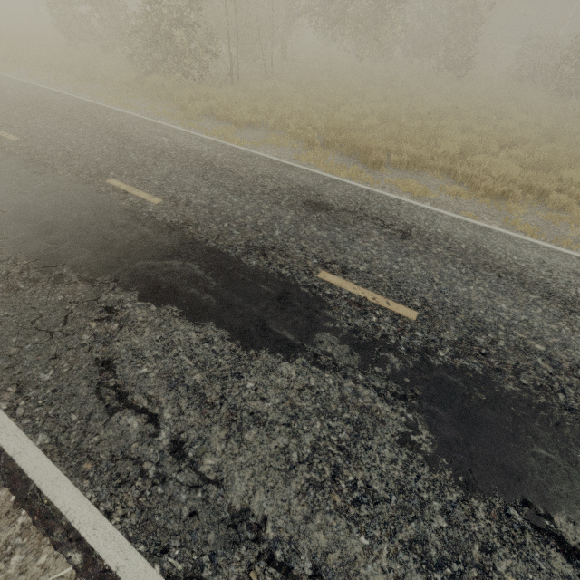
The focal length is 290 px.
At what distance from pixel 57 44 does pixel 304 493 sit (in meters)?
25.6

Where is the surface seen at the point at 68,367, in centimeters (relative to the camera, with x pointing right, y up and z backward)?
(-243, -85, -318)

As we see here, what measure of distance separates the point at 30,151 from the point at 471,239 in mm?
9882

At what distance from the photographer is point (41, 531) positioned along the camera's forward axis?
2.34 m

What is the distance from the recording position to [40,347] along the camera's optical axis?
333 centimetres

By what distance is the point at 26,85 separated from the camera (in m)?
11.1

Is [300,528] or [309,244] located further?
[309,244]

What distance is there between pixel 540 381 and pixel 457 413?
4.06 ft

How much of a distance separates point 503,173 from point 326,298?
22.8 feet

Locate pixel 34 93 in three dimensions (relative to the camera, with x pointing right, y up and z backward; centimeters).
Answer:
(-906, 697, -1030)

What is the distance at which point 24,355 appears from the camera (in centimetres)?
325

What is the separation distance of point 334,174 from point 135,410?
6859mm

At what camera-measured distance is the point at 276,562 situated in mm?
2207

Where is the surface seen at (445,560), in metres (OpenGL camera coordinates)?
(1.21, -2.10, -2.26)

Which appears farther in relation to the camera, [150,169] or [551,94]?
[551,94]

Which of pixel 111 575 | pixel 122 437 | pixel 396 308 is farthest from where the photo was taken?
pixel 396 308

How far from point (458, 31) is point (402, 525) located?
2502 centimetres

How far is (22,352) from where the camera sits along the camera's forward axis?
3.28 metres

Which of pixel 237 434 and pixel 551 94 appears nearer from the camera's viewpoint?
pixel 237 434

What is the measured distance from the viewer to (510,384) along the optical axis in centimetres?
333

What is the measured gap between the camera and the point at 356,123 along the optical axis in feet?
33.0

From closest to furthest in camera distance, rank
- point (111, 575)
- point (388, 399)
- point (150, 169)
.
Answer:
1. point (111, 575)
2. point (388, 399)
3. point (150, 169)

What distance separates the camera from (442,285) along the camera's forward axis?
4.49 metres
